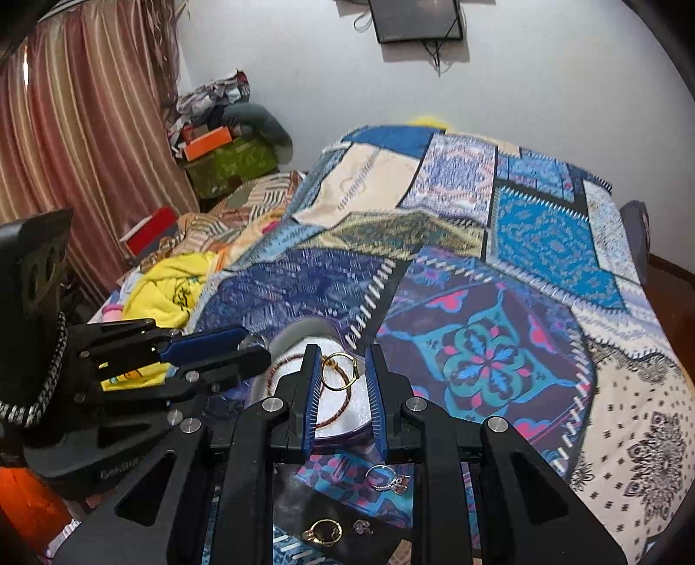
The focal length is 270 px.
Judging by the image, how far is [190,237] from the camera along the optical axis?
31.22 inches

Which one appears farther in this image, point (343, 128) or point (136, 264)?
point (343, 128)

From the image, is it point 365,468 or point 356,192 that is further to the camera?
point 356,192

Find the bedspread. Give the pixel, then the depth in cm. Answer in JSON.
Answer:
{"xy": [477, 348], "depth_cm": 18.4}

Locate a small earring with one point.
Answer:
[362, 527]

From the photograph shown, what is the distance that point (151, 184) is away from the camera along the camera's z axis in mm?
1366

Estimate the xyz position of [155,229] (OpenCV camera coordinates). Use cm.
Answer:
(-82.6, -26.3, 98.4)

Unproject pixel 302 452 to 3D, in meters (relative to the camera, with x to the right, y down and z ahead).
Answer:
(-0.011, 0.048, 0.067)

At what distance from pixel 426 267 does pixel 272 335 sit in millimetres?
159

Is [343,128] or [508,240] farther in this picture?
[343,128]

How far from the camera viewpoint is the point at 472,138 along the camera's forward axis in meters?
0.547

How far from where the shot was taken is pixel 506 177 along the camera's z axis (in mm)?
451

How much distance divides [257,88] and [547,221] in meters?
1.744

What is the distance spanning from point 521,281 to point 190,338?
1.037 ft

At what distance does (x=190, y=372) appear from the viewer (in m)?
0.111

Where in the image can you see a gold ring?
(337, 372)

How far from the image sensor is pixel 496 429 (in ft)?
0.197

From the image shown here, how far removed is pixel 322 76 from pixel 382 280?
4.775ft

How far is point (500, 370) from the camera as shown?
16.7 centimetres

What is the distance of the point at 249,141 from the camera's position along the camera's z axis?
140.3 cm
